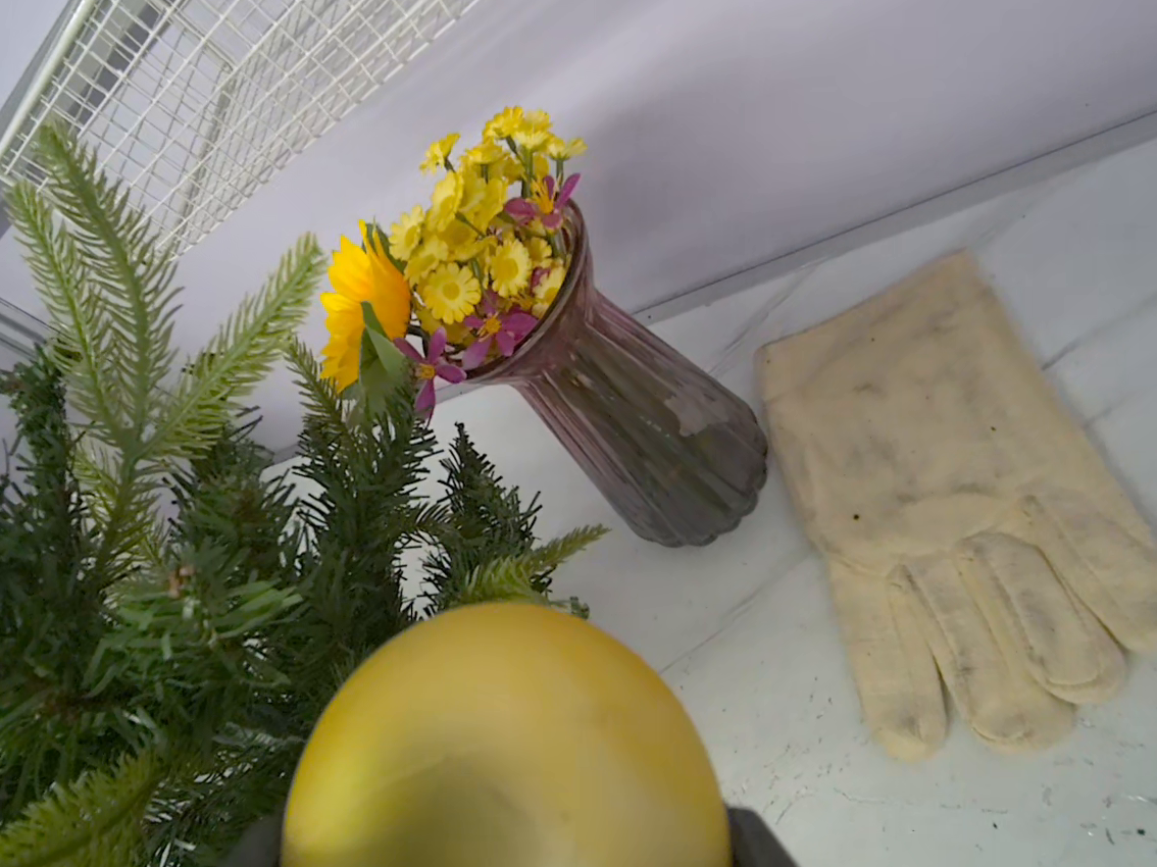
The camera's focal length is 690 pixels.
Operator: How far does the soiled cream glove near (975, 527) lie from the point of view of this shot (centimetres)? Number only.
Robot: 33.7
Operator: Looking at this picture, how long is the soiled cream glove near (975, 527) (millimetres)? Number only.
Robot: 239
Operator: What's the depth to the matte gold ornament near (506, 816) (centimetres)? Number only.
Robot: 7.8
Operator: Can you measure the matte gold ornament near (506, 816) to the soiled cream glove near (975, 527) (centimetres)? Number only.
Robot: 35.0
